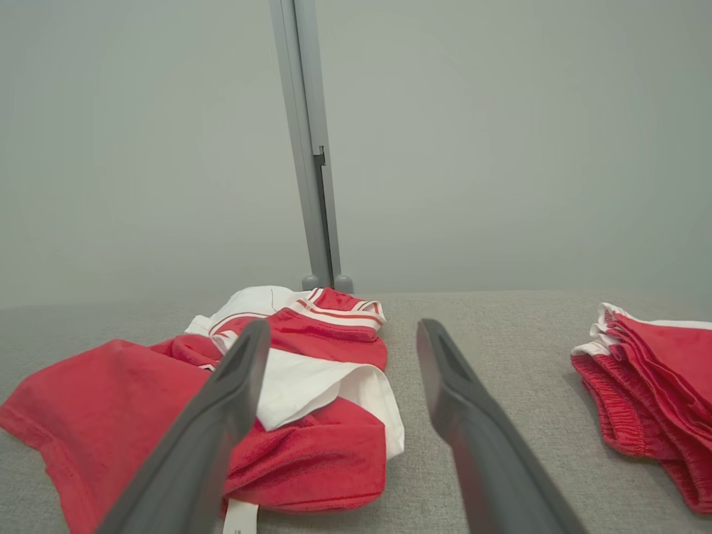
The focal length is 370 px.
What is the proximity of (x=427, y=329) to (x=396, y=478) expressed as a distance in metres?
0.17

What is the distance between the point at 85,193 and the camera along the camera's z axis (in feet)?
2.48

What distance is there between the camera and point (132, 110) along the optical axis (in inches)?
26.72

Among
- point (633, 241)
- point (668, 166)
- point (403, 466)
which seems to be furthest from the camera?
point (633, 241)

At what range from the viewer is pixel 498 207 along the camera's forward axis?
2.295ft

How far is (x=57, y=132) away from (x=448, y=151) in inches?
29.80

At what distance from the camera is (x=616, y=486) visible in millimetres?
212

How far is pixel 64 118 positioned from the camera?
0.69 meters

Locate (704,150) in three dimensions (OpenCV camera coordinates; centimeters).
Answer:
(57.5, -19.2, 62.6)

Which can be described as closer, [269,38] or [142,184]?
[269,38]

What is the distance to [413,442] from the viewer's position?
24.4cm

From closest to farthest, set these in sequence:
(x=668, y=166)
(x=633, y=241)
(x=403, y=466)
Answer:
(x=403, y=466) < (x=668, y=166) < (x=633, y=241)

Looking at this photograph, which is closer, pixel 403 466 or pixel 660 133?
pixel 403 466

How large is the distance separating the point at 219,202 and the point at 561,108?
632mm

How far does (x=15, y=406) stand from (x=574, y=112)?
803mm

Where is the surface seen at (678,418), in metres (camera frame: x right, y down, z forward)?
(0.183, 0.086, 0.205)

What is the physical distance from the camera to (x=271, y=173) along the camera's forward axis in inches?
27.98

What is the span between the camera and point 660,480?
0.21 meters

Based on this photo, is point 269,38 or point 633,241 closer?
point 269,38

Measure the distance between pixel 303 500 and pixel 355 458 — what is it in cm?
3.4

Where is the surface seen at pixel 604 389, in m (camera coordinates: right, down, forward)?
(0.174, 0.086, 0.256)

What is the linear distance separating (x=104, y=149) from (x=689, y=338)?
36.00 inches

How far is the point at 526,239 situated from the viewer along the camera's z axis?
2.368 feet
